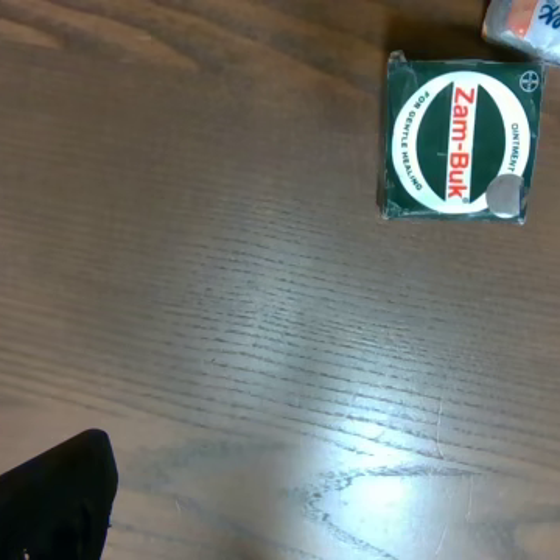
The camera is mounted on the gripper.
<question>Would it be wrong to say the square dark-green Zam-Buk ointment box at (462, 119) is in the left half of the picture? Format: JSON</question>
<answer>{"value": "yes"}</answer>
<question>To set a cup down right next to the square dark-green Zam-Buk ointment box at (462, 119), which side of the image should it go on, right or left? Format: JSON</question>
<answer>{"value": "right"}</answer>
